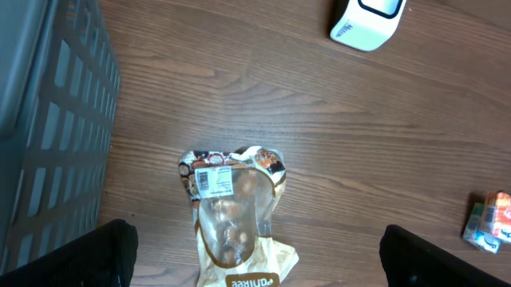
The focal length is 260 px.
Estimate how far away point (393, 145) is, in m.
0.453
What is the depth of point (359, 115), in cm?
43.9
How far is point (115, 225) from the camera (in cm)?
8.7
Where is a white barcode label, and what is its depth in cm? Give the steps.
Position in the image: (213, 178)
Edges: (196, 184), (231, 180)
Size in pixels = sqrt((231 - 196)^2 + (184 - 180)^2) = 35 px
Actual size: about 4.7 cm
Depth = focal length * actual size / size in pixels = 260 * 4.7 / 35 = 34.9 cm
